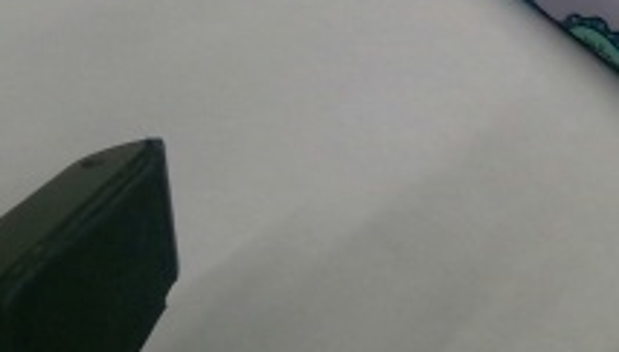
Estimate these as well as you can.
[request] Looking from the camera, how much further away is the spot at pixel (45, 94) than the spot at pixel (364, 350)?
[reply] 2.4 centimetres
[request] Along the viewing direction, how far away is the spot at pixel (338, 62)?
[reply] 15.4 centimetres
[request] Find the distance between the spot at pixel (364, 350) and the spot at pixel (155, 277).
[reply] 4.8 centimetres
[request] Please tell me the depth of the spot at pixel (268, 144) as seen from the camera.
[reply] 14.1 centimetres
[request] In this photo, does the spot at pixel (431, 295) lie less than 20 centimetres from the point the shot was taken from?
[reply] yep
